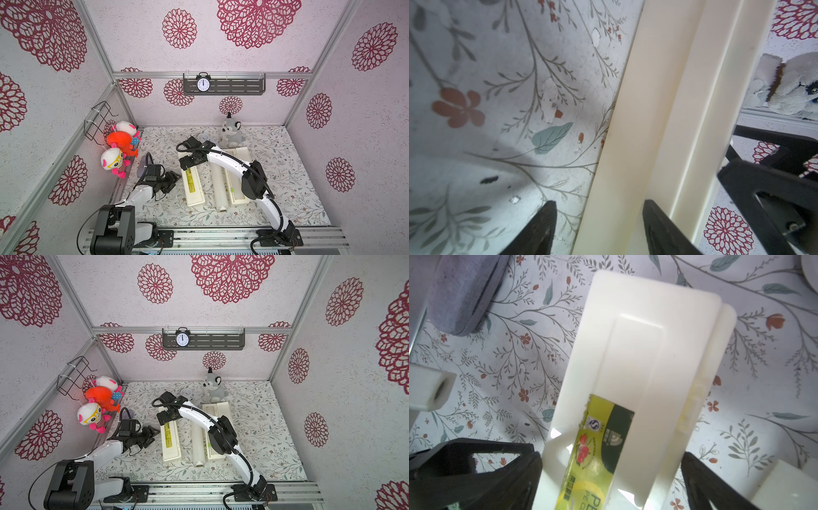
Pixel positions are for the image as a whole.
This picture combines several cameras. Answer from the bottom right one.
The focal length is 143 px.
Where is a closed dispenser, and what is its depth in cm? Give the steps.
Pixel: (641, 354)
Opposite edges: (562, 384), (696, 422)
Size in pixels = sqrt((696 - 562)^2 + (422 - 384)^2) = 139 px
Real size ≈ 8.7 cm
Distance from the camera = focal length * real size / size in pixels = 143 * 8.7 / 139 = 9.0 cm
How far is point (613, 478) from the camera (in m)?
0.089
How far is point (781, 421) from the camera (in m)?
0.143
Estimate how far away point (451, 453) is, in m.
0.123
